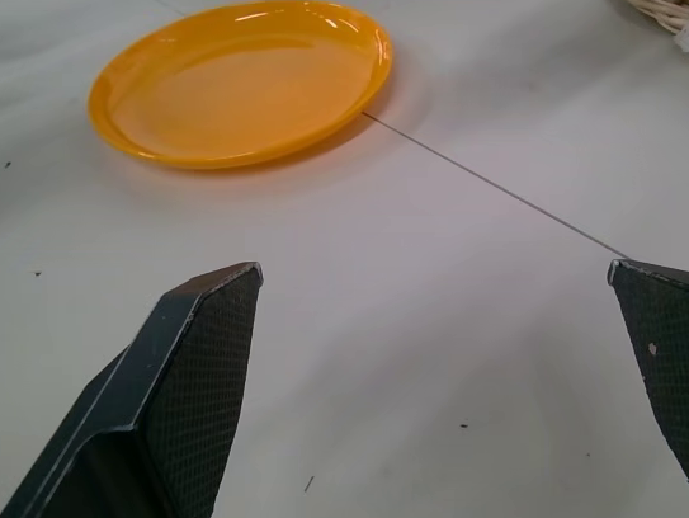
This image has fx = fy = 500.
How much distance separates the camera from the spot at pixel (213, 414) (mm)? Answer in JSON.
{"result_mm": 76}
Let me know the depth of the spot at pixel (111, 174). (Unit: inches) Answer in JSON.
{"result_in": 11.9}
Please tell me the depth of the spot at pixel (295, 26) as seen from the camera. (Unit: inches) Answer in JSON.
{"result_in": 15.8}
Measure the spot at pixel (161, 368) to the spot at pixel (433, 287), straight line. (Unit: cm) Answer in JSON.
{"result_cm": 17.0}
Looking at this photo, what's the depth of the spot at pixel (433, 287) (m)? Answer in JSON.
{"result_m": 0.222}
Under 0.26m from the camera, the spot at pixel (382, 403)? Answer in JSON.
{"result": true}
